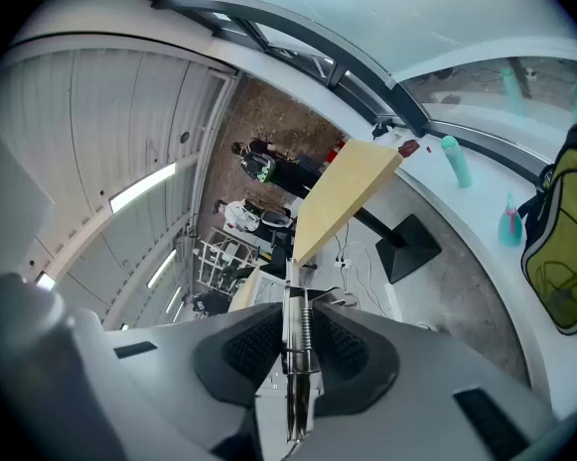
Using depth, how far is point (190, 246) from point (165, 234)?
About 1.44 m

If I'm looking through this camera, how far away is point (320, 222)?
About 0.65 m

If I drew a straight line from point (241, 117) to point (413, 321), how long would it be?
About 3.79 m

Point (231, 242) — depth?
About 4.49 m

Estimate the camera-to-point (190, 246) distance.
About 4.77 m

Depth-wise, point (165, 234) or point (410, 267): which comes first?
Point (410, 267)

